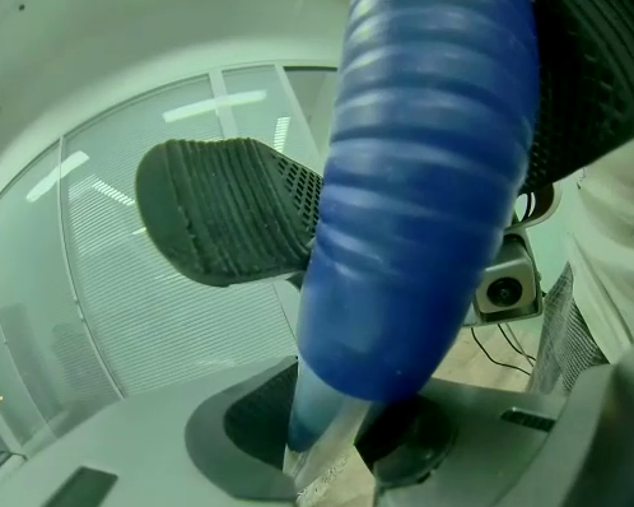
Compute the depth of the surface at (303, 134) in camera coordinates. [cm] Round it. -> 115
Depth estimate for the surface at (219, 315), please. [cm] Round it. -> 94
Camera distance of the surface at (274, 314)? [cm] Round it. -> 103
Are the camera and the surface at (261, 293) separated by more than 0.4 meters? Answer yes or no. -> Yes
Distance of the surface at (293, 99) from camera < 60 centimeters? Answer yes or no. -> No
